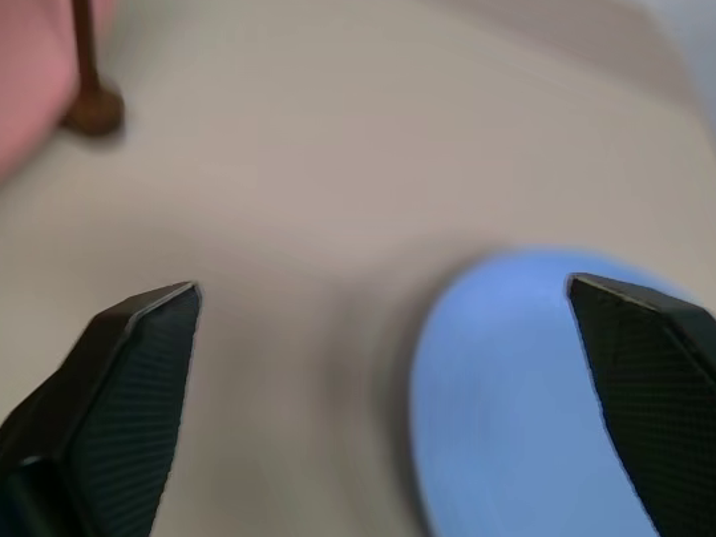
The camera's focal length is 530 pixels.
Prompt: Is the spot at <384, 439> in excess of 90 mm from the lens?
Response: Yes

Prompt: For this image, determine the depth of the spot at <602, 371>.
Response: 9.2 cm

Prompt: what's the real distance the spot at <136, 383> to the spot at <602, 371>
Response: 7.6 cm

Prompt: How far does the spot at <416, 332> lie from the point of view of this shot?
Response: 23.0 cm

